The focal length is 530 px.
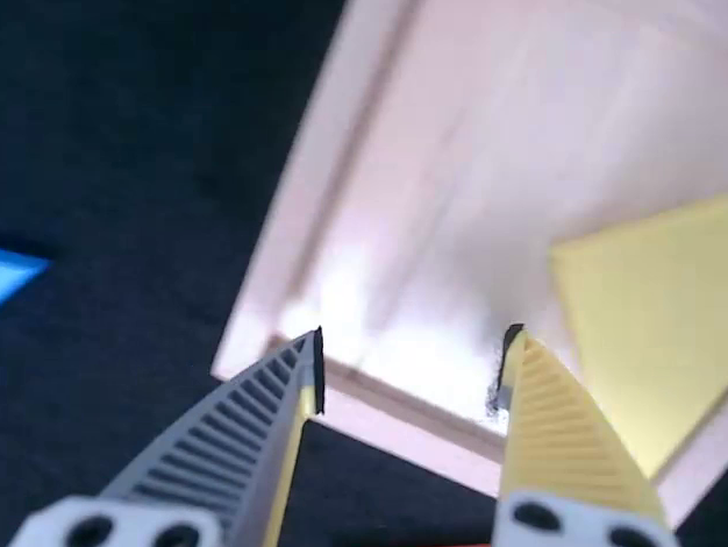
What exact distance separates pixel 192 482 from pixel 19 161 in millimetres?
98

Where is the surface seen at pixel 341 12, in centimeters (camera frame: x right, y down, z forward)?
(-0.5, -5.5, 11.2)

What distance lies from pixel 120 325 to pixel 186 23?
7.9 cm

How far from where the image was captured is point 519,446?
0.092m

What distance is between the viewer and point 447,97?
0.371 ft

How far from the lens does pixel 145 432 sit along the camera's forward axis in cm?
15.2

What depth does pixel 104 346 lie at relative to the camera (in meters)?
0.145

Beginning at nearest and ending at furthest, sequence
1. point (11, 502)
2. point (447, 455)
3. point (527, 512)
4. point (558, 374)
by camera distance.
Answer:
1. point (527, 512)
2. point (558, 374)
3. point (447, 455)
4. point (11, 502)

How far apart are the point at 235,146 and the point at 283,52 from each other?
0.023 m

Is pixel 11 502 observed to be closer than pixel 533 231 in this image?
No

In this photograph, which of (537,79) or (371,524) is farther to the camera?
(371,524)

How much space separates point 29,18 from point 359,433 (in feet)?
0.421

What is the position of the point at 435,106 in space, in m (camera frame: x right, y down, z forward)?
(0.015, -0.036, 0.114)

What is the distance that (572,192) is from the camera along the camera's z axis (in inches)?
4.56

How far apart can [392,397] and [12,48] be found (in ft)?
0.410

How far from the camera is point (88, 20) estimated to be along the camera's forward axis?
117 millimetres

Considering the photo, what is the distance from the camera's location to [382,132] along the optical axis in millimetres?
116

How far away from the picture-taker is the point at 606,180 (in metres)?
0.115

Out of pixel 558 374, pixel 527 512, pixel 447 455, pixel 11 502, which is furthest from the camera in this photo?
pixel 11 502

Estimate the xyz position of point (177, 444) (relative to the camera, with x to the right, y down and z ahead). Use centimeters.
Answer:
(-3.1, 2.9, 8.9)

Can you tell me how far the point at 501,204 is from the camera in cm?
11.8

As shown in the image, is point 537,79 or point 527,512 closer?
point 527,512

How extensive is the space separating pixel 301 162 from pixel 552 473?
7.9cm
